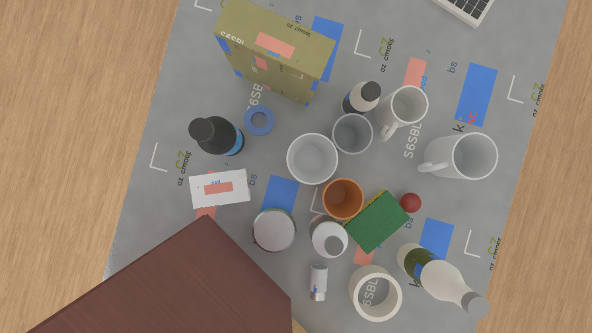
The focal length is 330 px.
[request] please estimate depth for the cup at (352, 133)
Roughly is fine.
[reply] around 65 cm
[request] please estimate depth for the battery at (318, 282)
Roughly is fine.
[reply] around 63 cm
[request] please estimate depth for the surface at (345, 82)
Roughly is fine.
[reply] around 66 cm
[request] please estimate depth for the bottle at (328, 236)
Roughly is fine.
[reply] around 54 cm
